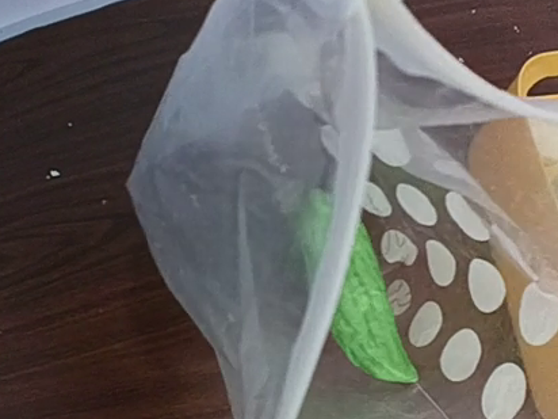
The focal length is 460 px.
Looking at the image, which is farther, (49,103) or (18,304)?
(49,103)

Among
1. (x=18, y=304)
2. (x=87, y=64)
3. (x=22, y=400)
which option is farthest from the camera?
(x=87, y=64)

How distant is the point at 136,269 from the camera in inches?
13.34

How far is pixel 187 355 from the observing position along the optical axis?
323 mm

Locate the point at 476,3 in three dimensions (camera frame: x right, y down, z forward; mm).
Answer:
(236, -244, 472)

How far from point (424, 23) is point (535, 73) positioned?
164 mm

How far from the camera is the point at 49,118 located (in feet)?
1.22

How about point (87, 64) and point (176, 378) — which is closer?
point (176, 378)

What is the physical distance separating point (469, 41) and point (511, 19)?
88mm

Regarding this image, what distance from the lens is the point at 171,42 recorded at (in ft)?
1.34

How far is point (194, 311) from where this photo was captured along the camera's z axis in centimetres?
32.7

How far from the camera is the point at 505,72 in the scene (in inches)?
17.36

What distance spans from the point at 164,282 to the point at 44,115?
194mm

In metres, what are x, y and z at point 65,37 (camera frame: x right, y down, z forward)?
(-0.213, -0.175, 0.403)

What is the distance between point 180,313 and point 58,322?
0.10 metres

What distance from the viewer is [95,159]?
364 mm

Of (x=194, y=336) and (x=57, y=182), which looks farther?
(x=57, y=182)

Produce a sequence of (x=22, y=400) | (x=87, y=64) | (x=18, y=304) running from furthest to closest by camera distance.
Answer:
(x=87, y=64), (x=18, y=304), (x=22, y=400)

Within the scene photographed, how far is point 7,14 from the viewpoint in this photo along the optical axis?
0.40 metres

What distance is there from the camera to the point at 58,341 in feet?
1.03

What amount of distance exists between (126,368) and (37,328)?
0.08 metres

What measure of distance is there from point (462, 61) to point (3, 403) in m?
0.53

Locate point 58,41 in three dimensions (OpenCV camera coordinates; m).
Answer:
(-0.219, -0.171, 0.401)
